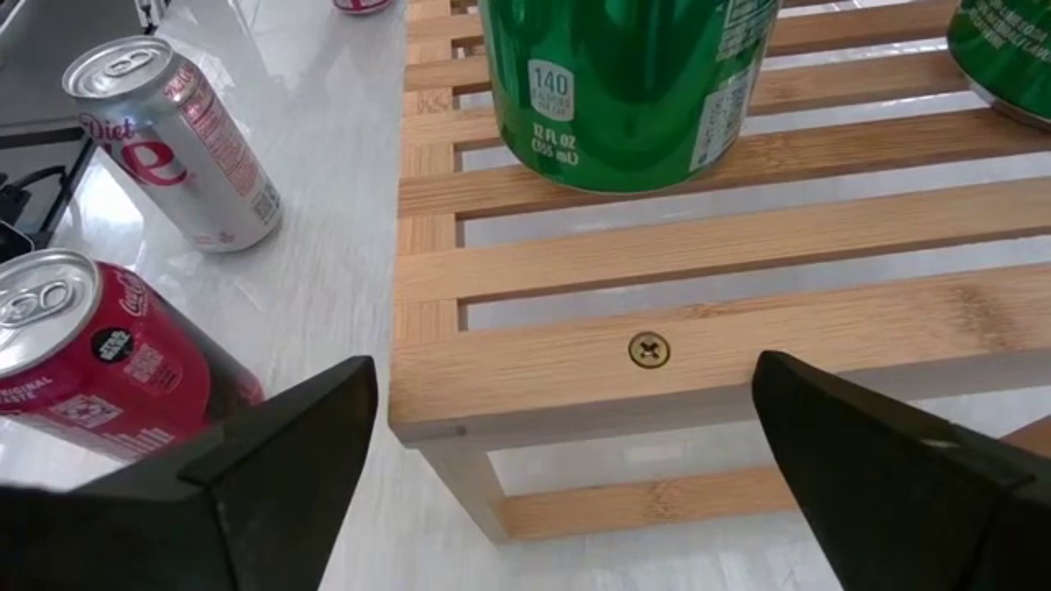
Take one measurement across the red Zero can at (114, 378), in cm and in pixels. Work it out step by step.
Physical span: about 6.8 cm
Edge pixels: (91, 447), (147, 285)
Span in pixels = sqrt((147 - 91)^2 + (447 - 285)^2) = 171 px
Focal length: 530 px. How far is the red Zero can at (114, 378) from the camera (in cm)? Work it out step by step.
Distance = focal length * physical span / span in pixels = 530 * 6.8 / 171 = 21.1 cm
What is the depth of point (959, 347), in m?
0.11
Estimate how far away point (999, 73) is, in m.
0.14
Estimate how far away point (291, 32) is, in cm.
51.0
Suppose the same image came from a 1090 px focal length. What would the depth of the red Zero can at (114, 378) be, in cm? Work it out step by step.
Distance = focal length * physical span / span in pixels = 1090 * 6.8 / 171 = 43.3 cm
